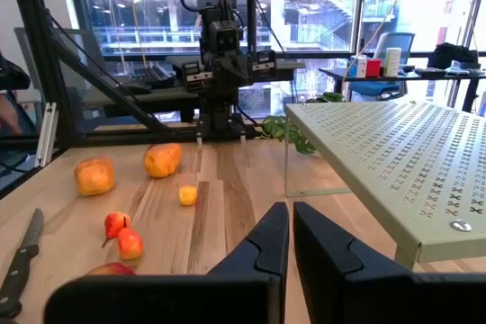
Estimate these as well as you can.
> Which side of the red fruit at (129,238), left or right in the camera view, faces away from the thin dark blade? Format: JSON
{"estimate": "right"}
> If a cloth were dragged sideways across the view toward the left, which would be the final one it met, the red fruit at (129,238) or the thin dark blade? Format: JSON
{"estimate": "the thin dark blade"}
